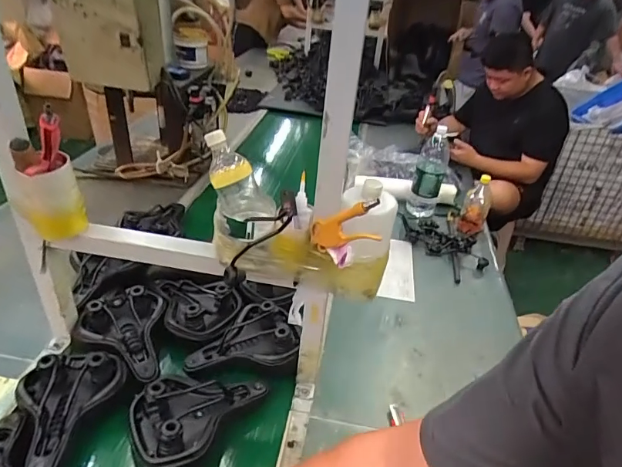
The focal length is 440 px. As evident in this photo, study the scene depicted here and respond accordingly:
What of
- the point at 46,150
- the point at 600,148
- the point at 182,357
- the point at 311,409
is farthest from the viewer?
the point at 600,148

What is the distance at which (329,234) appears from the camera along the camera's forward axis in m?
0.706

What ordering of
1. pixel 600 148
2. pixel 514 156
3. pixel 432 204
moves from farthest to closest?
pixel 600 148 > pixel 514 156 > pixel 432 204

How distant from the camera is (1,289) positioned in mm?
1088

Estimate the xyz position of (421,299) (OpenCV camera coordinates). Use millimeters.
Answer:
(306, 183, 1198)

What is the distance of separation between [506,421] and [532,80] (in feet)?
6.088

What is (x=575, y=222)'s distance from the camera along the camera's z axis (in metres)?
2.542

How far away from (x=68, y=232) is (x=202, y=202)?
28.29 inches

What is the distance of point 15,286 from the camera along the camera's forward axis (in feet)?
3.612

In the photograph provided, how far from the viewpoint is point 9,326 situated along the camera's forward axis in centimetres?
103.2

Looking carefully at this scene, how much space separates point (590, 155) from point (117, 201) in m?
2.350

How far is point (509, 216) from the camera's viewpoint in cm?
200.3

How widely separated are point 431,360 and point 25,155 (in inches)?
35.97

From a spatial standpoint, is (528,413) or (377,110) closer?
(528,413)

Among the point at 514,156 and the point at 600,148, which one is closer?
the point at 514,156

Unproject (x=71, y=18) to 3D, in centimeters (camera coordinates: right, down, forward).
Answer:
(-72.3, -64.9, 136.5)

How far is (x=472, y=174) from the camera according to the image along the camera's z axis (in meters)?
1.985

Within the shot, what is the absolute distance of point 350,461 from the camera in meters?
0.435

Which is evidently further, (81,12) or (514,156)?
(514,156)

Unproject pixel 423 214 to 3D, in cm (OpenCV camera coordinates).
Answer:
(41.6, -6.7, 160.8)

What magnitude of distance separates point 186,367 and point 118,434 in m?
0.187

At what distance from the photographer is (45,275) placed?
2.962 feet

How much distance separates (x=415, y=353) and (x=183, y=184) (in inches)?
42.50
